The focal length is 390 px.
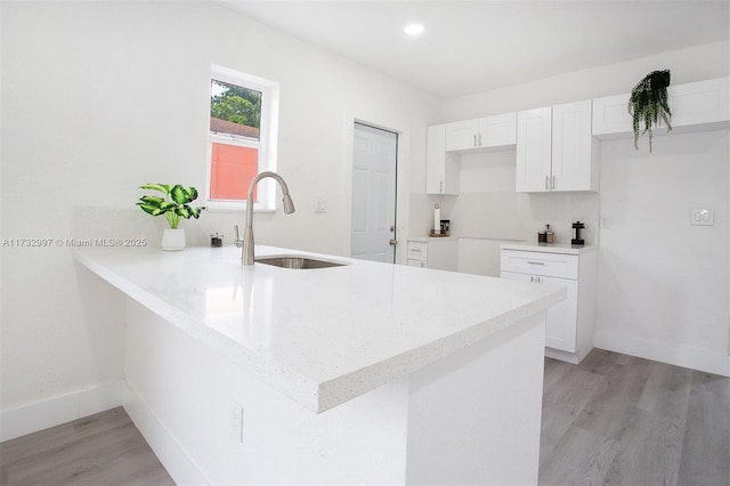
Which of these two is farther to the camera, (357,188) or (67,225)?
(357,188)

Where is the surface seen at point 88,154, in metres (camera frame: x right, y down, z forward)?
(-1.49, -0.48, 2.10)

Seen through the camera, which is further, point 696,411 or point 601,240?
point 601,240

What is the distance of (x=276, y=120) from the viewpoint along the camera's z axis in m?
2.94

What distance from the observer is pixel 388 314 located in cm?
85

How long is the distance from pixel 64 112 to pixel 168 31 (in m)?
0.78

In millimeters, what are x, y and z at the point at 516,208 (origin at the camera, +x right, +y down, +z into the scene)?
(1557, -358, 4000)

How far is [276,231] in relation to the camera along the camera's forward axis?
2.94 m

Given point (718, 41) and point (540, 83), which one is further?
point (540, 83)

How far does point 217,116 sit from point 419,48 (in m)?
1.71

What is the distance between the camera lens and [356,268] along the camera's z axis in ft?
5.17

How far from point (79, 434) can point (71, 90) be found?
70.0 inches

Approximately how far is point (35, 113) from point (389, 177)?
278cm

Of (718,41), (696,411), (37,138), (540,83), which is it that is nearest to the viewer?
(37,138)

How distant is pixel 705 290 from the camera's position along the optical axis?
10.0 feet

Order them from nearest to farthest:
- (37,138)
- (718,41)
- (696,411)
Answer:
(37,138), (696,411), (718,41)

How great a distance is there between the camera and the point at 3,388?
6.35 feet

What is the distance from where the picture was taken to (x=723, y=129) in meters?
2.94

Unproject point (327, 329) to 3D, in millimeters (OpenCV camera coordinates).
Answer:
(-70, 162, 730)

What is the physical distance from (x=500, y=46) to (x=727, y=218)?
2176mm

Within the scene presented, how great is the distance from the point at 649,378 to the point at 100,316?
146 inches

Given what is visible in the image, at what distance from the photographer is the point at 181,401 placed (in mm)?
1648

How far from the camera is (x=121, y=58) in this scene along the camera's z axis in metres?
2.18
